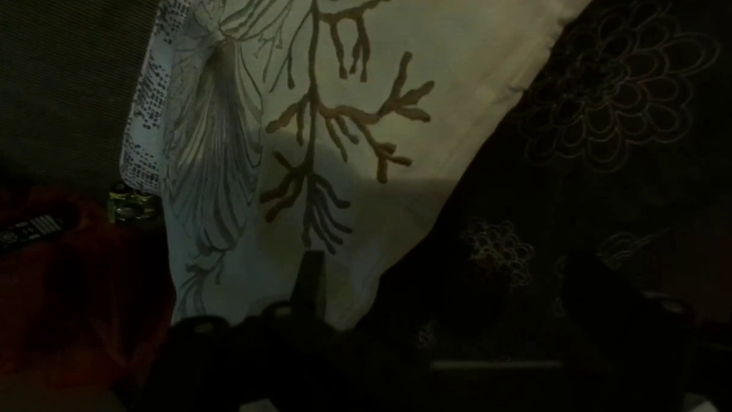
1. The point at (x=521, y=59) is how far from the camera?
~17.2 cm
2. Camera distance of the point at (x=392, y=105)?
~18.3 cm
3. Estimate the distance from the camera to the dark pillow at (x=604, y=90).
~23.5 cm
4. What's the distance from my viewpoint to the point at (x=298, y=96)?
~21.4 cm
5. is the point at (x=117, y=157) nearer to camera compared to the point at (x=223, y=109)
Yes or no?
no
6. Figure out whether the point at (x=34, y=391) or the point at (x=531, y=114) is nearer the camera.
the point at (x=531, y=114)
